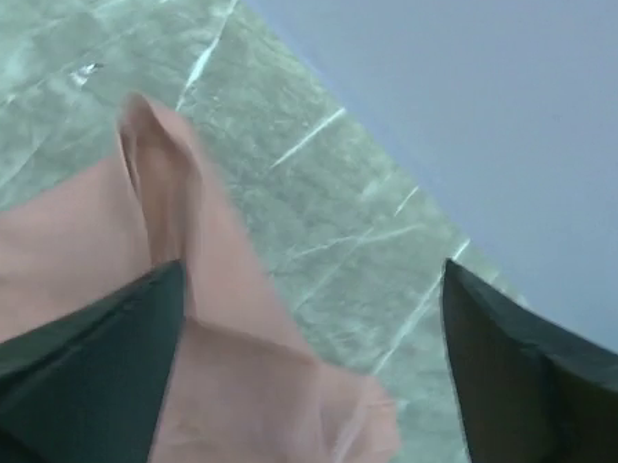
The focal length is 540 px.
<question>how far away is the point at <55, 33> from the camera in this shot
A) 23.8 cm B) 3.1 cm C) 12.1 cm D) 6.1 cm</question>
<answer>A</answer>
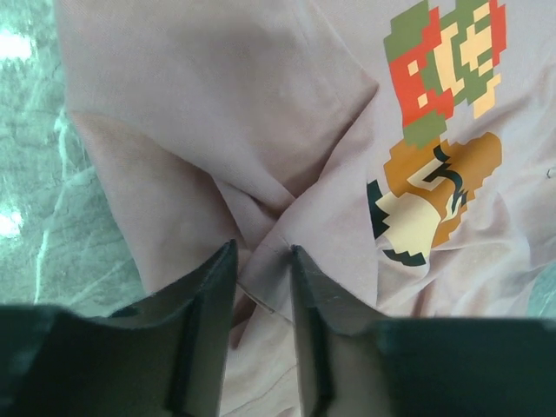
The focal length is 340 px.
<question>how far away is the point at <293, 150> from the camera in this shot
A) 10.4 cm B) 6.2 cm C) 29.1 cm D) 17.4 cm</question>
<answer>D</answer>
